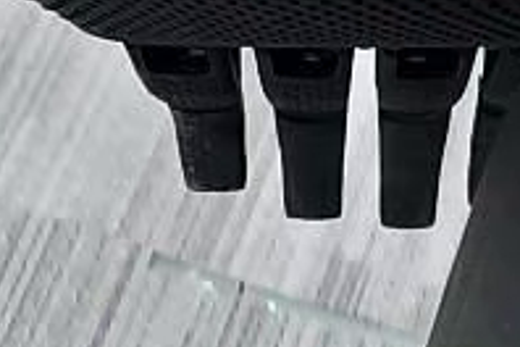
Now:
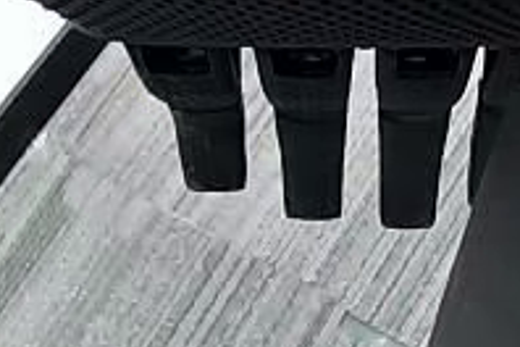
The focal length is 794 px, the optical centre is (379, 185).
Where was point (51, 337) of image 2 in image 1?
out of view
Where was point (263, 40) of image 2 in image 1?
on the gripper
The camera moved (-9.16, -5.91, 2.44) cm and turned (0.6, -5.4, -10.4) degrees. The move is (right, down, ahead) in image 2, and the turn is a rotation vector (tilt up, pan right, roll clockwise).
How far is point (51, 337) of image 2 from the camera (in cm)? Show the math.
Same point in image 1: out of view, so can't triangulate
Depth ≈ 59.3 cm
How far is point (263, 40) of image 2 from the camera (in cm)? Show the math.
Same point in image 1: it moves with the camera, so can't triangulate
Depth ≈ 8.7 cm
